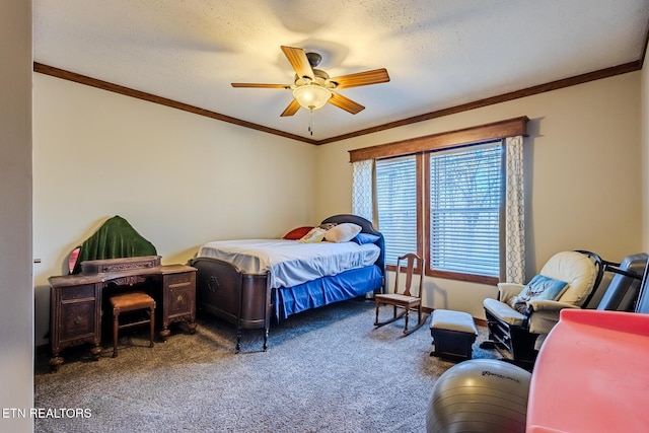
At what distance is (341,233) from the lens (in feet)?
14.2

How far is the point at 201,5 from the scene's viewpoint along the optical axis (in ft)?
6.84

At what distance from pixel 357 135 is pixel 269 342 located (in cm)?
347

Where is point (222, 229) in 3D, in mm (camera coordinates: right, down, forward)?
(-1449, 187, 4340)

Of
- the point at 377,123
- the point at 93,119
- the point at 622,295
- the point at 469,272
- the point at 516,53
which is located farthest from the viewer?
the point at 377,123

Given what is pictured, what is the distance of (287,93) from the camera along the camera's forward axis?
11.7 feet

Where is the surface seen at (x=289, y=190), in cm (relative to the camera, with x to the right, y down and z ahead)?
(-61, -46, 528)

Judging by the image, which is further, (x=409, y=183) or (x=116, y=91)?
(x=409, y=183)

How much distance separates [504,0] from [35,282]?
4466 millimetres

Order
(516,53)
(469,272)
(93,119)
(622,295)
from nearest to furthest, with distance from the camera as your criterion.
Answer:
(622,295)
(516,53)
(93,119)
(469,272)

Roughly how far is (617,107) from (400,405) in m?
3.33

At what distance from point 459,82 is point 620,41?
4.03 ft

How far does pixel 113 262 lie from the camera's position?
3.00m

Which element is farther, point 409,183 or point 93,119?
point 409,183

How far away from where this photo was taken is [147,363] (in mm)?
2613

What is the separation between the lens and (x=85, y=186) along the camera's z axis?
3.16 m

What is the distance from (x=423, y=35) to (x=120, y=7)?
2225 millimetres

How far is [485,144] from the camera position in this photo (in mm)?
3713

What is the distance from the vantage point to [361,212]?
16.0ft

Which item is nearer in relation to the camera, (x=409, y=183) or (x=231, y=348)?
(x=231, y=348)

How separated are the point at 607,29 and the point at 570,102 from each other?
0.94 meters

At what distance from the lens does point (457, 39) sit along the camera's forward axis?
2.45m

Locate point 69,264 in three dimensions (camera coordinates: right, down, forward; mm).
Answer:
(-2533, 473, 3031)
